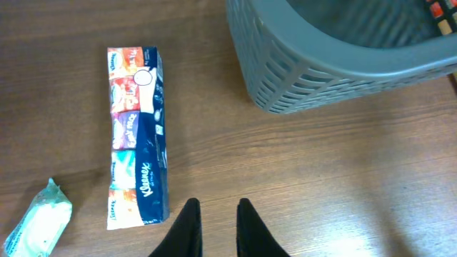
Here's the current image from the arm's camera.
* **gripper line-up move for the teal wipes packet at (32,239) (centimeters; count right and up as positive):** (-26.8, -20.1)
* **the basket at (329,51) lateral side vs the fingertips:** right
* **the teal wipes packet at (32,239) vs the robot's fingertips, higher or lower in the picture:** lower
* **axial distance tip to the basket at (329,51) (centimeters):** 5.1
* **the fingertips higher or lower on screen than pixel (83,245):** higher
